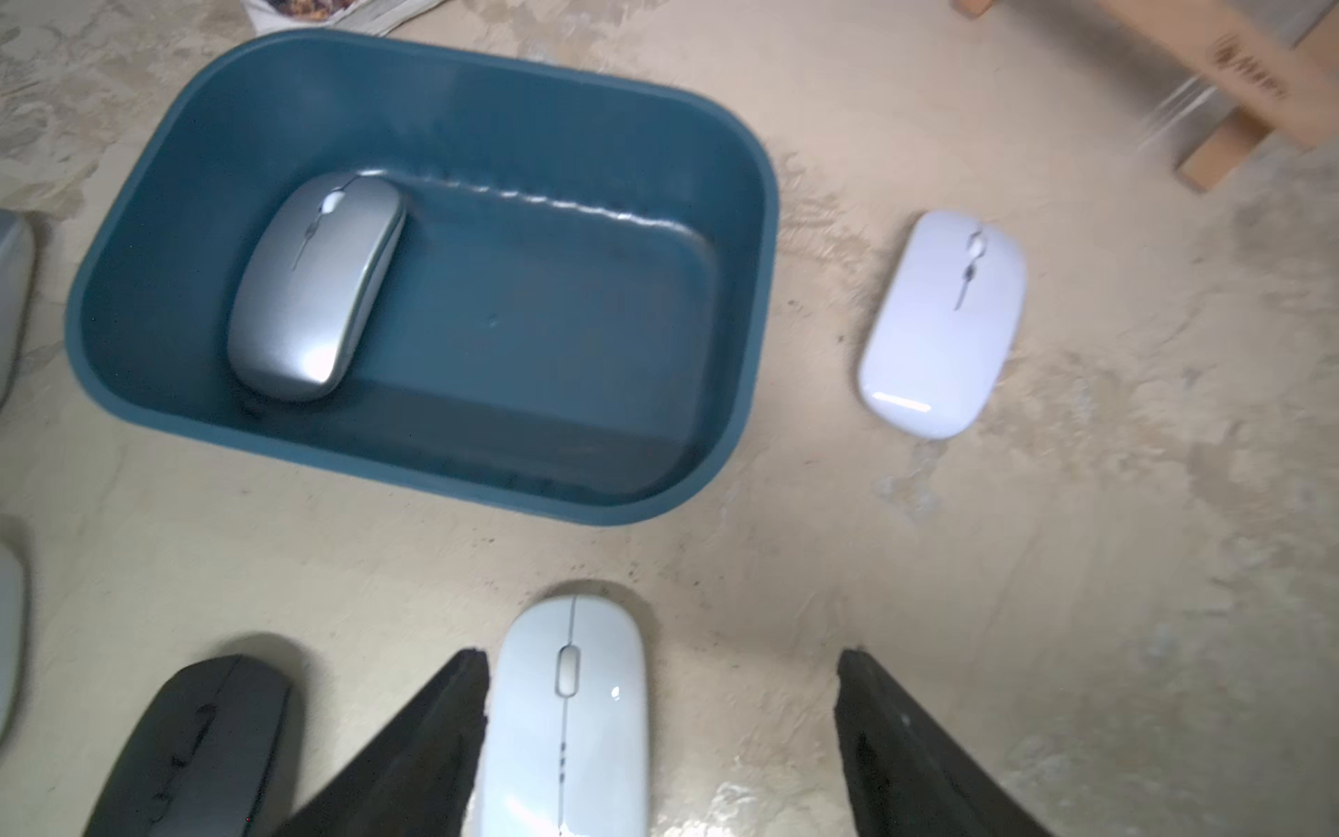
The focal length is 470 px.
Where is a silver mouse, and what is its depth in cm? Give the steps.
Position in the image: (318, 263)
Endpoints: (266, 394), (354, 173)
Span in pixels = sqrt((354 - 266)^2 + (394 - 173)^2) = 238 px
True span: about 10.9 cm
Distance from the camera = focal length * true span / span in pixels = 470 * 10.9 / 238 = 21.5 cm
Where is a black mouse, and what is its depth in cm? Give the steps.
Position in the image: (188, 777)
Endpoints: (133, 730), (263, 791)
Span in pixels = sqrt((263 - 133)^2 + (791 - 730)^2) = 144 px
True span: about 5.4 cm
Distance from the camera = focal length * true span / span in pixels = 470 * 5.4 / 144 = 17.6 cm
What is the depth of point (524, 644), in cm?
18.7
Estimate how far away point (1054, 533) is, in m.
0.213
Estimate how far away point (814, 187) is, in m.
0.260
